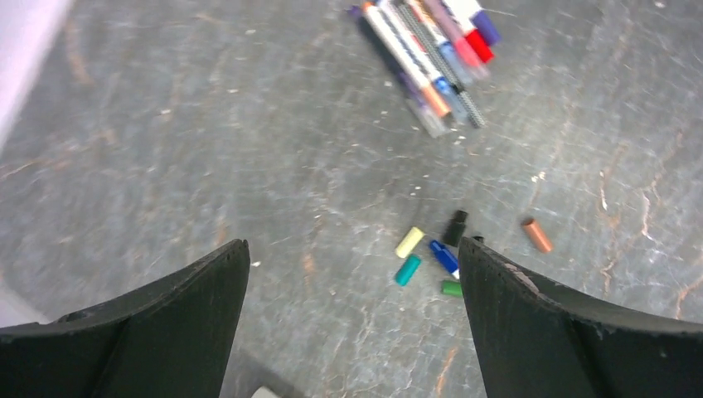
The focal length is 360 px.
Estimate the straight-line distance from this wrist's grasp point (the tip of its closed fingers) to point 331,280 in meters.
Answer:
0.226

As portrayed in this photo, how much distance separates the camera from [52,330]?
0.197 ft

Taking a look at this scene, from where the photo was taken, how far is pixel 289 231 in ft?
1.201

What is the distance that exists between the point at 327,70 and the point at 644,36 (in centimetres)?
27.0

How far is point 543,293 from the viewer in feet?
0.289

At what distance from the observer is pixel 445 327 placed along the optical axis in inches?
13.84

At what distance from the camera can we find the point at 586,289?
0.326 meters

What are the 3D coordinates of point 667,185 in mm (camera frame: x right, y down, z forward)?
(267, -13, 305)

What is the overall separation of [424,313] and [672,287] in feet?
0.720

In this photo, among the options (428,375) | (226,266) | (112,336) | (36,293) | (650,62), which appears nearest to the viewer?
(112,336)

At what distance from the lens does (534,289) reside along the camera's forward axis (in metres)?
0.090

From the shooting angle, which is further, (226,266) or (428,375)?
(428,375)

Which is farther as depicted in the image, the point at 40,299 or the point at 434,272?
the point at 40,299

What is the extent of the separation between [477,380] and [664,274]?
0.194 m

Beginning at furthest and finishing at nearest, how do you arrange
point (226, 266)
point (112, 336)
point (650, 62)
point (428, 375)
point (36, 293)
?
point (36, 293), point (428, 375), point (650, 62), point (226, 266), point (112, 336)

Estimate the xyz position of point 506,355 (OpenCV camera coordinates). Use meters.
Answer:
(0.042, 0.044, 0.101)

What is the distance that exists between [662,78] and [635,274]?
0.557 ft

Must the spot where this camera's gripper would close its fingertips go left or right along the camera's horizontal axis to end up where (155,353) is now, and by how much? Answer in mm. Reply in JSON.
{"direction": "left", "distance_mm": 43}

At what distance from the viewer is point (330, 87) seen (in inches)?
13.45

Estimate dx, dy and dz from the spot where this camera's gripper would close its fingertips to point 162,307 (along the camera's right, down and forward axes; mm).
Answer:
(-43, 6, -67)

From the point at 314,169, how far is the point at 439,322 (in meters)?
0.195

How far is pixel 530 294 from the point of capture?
8.7 centimetres

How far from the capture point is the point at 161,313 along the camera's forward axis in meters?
0.081

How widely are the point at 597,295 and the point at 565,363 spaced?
0.313 meters

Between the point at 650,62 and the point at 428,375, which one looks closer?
the point at 650,62

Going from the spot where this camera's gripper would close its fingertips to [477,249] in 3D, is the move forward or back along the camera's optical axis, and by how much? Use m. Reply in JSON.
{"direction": "back", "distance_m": 0.024}

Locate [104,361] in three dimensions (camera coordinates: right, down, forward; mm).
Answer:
(-45, 29, 63)
